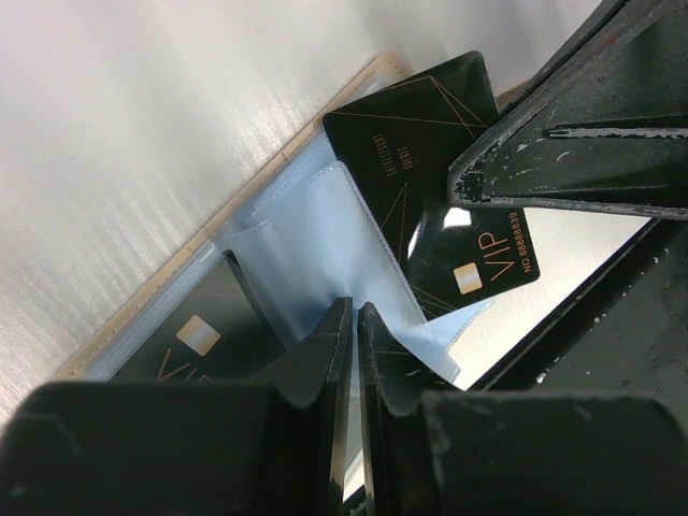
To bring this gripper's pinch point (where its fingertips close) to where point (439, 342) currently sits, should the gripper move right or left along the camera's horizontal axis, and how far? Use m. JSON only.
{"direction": "right", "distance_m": 0.035}

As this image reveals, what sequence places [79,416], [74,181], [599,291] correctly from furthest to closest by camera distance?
[599,291]
[74,181]
[79,416]

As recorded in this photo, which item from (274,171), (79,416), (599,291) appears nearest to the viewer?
(79,416)

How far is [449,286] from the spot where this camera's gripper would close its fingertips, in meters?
0.04

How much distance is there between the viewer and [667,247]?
0.23 meters

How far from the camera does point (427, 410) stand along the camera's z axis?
1.42 inches

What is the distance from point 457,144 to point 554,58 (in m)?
0.04

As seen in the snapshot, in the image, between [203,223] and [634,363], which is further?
[634,363]

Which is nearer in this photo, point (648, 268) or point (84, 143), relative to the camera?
point (84, 143)

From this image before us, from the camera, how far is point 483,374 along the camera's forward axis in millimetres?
190

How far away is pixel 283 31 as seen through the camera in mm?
139

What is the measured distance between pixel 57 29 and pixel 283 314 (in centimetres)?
10.4

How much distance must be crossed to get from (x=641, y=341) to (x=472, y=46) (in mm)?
181

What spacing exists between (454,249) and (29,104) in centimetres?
13.8

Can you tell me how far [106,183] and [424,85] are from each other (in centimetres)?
10.7

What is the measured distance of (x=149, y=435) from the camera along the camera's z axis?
31 millimetres

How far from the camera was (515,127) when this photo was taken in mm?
127

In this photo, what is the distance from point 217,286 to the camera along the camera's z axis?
0.440ft

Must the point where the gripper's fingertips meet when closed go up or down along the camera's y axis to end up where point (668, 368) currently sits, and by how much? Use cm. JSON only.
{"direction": "down", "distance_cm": 4.3}

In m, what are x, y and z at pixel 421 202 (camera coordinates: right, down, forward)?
(0.026, -0.020, 0.150)

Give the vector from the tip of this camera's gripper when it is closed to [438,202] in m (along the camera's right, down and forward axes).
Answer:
(0.031, -0.039, 0.002)

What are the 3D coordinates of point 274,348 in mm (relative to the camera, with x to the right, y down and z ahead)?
(-26, 31, 144)

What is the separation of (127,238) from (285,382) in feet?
0.25

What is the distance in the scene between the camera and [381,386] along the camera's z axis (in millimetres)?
77

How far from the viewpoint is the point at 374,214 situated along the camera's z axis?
149 millimetres

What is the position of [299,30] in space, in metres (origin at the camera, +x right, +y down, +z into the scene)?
(-0.017, -0.077, 0.141)

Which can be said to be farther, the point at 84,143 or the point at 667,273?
the point at 667,273
